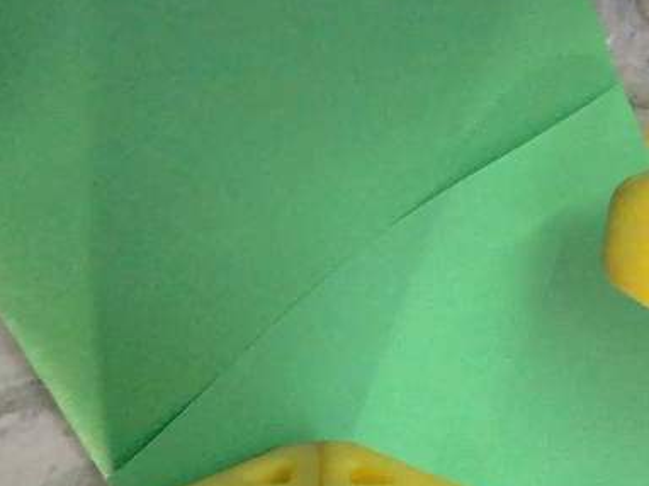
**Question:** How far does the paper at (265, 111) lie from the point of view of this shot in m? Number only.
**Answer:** 0.079

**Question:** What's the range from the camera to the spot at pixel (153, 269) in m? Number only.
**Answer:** 0.074

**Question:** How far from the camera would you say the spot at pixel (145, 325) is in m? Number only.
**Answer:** 0.075

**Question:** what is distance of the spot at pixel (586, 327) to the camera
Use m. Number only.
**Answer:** 0.119

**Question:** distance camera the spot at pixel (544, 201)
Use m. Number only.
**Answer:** 0.109

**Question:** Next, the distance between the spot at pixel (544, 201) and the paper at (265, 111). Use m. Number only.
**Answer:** 0.053

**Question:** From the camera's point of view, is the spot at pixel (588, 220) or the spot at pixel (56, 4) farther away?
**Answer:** spot at pixel (588, 220)

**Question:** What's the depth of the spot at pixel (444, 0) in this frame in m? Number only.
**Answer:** 0.092

